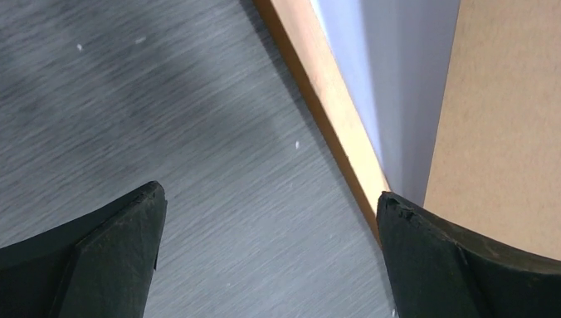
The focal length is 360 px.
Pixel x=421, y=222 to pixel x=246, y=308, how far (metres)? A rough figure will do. 0.15 metres
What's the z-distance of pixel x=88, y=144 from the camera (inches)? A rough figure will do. 6 inches
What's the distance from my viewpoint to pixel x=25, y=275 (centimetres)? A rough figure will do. 7 centimetres
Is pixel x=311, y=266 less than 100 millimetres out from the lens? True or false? False
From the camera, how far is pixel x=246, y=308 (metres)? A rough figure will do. 0.22 metres
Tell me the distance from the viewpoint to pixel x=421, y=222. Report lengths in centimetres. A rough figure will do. 11 centimetres
